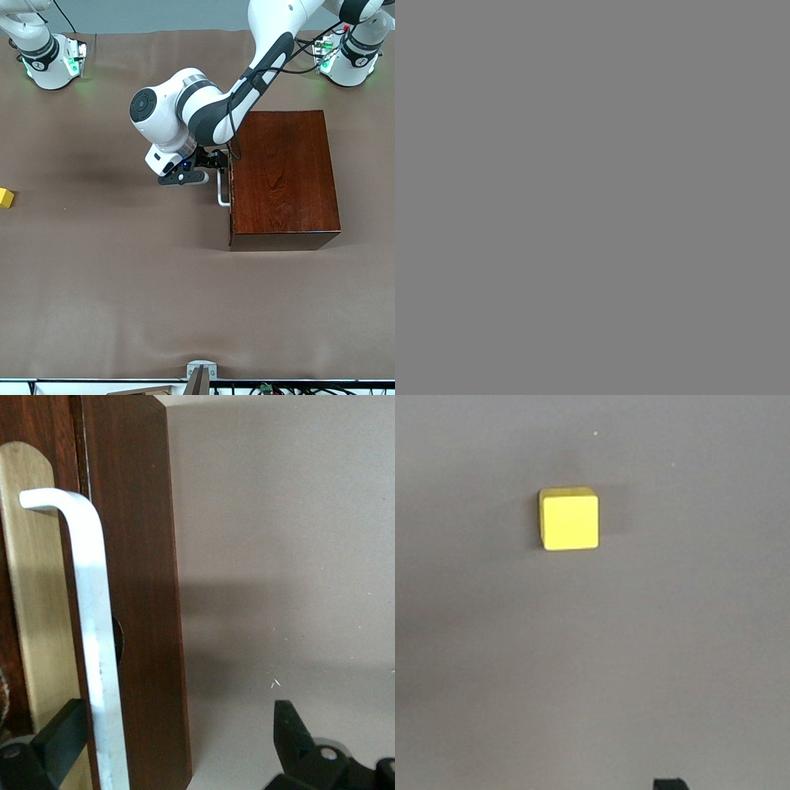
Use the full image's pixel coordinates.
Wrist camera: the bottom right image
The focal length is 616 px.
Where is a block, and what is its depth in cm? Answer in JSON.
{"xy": [568, 519], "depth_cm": 55.6}
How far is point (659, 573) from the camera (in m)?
0.627
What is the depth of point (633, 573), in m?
0.626
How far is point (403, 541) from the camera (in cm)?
61.1
